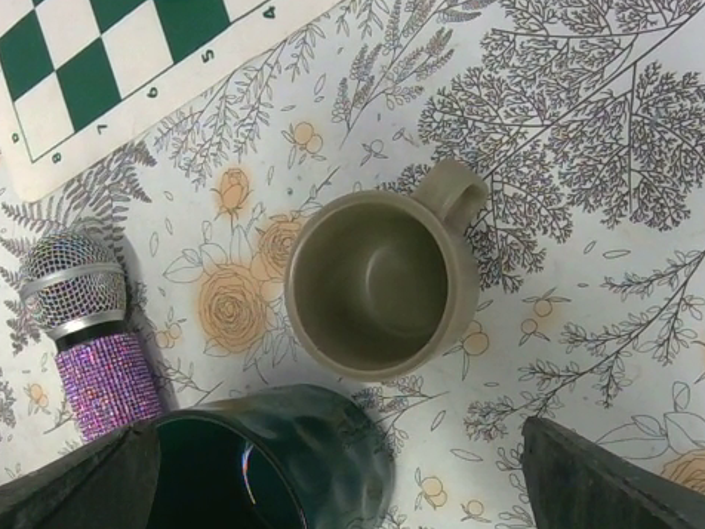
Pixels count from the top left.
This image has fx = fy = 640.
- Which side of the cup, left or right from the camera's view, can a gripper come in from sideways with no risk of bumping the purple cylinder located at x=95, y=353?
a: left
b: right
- b
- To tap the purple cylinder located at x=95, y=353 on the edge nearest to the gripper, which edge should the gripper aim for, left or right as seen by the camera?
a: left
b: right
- b
